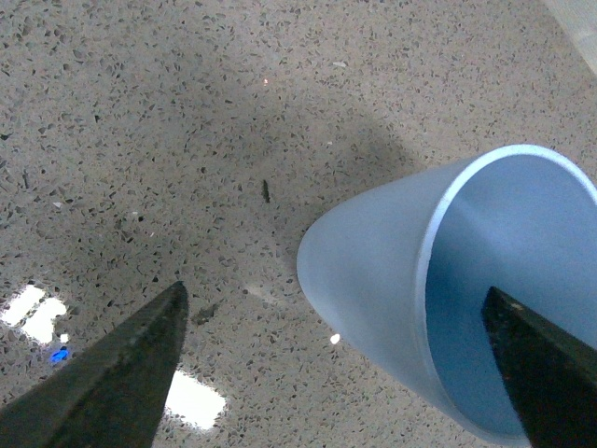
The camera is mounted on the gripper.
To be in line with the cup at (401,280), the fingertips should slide 1.4 centimetres to the right.
